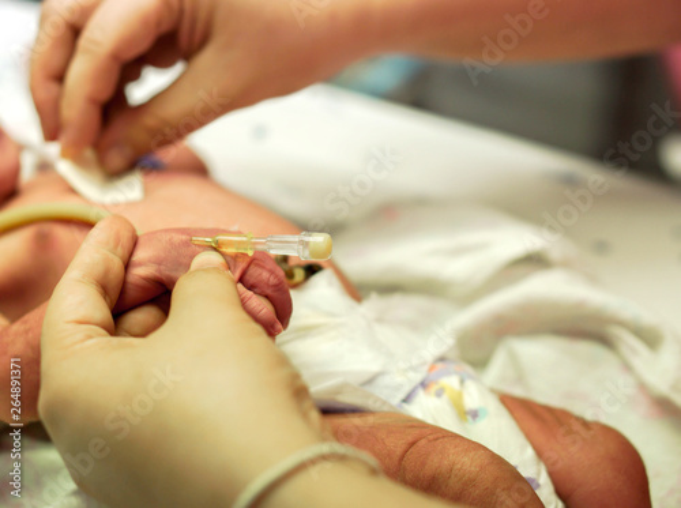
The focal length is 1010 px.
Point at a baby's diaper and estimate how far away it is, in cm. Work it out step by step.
Position in the image: (399, 368)
Edge pixels: (293, 300), (560, 504)
Size in pixels = sqrt((560 - 293)^2 + (504 - 300)^2) = 336 px
True size: about 13.8 cm
Distance = focal length * true size / size in pixels = 1010 * 13.8 / 336 = 41.5 cm
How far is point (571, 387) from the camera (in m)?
0.468
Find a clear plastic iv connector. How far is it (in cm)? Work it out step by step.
Position in the image: (274, 244)
Edge pixels: (192, 241), (333, 245)
Size in pixels = sqrt((333 - 192)^2 + (245 - 241)^2) = 141 px
True size: about 5.0 cm
Distance = focal length * true size / size in pixels = 1010 * 5.0 / 141 = 35.8 cm
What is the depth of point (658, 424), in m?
0.450
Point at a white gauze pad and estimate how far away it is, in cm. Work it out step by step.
Position in the image: (100, 180)
Edge pixels: (55, 165), (143, 195)
Size in pixels = sqrt((143 - 55)^2 + (195 - 165)^2) = 93 px
True size: about 4.3 cm
Distance = focal length * true size / size in pixels = 1010 * 4.3 / 93 = 46.7 cm
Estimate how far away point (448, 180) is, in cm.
61.8
